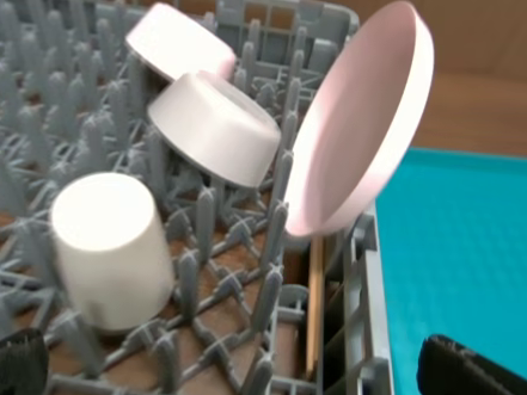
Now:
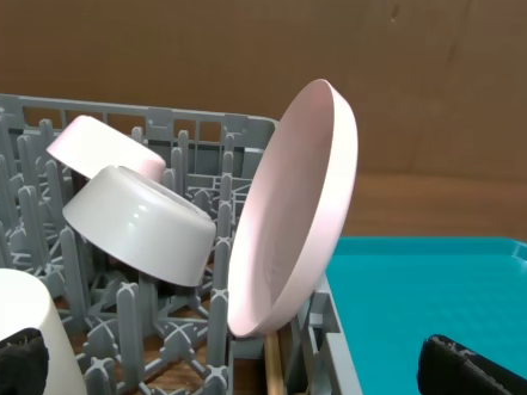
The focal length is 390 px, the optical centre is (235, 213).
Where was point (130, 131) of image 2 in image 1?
[202, 17]
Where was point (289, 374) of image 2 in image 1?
[329, 268]
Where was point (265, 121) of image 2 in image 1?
[342, 11]
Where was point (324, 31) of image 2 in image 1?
out of view
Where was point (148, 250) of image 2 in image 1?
[222, 157]
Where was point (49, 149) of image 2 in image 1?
[129, 39]
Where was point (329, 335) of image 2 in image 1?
[367, 252]
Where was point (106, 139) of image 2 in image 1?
[185, 34]
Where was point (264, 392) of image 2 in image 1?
[306, 276]
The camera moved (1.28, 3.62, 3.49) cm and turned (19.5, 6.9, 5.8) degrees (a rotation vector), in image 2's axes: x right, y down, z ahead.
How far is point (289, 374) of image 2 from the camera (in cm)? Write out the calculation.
Match in image 1: (329, 268)
Lens distortion: small
Corrected for the turn = (329, 268) rotated by (-19.5, -6.9, -5.8) degrees = (300, 404)
Parallax in y = 404 - 374 = 30 px
Pixels from centre = 404 - 213 = 191 px
Depth = (focal length * move down - pixels from centre * move ahead) / parallax = (390 * 3.62 - 191 * 3.49) / 30 = (1411.8 - 666.59) / 30 = 745.21 / 30 = 24.8 cm
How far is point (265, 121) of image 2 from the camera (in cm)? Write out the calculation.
Match in image 1: (342, 11)
Lens distortion: small
Corrected for the turn = (342, 11) rotated by (-19.5, -6.9, -5.8) degrees = (272, 155)
Parallax in y = 155 - 121 = 34 px
Pixels from centre = 155 - 213 = -58 px
Depth = (focal length * move down - pixels from centre * move ahead) / parallax = (390 * 3.62 - (-58) * 3.49) / 34 = (1411.8 - (-202.42)) / 34 = 1614.22 / 34 = 47.5 cm
